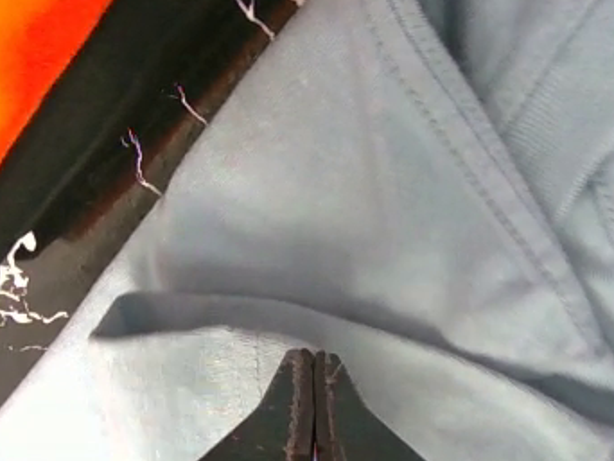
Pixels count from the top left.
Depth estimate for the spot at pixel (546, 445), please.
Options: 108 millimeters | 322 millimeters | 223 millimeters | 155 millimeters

155 millimeters

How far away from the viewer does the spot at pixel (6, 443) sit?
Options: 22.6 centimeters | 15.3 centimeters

22.6 centimeters

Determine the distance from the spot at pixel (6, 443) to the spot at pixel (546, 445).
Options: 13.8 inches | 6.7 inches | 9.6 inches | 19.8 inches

6.7 inches

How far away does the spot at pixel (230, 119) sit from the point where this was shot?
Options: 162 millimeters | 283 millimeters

162 millimeters

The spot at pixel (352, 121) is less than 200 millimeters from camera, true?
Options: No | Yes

Yes

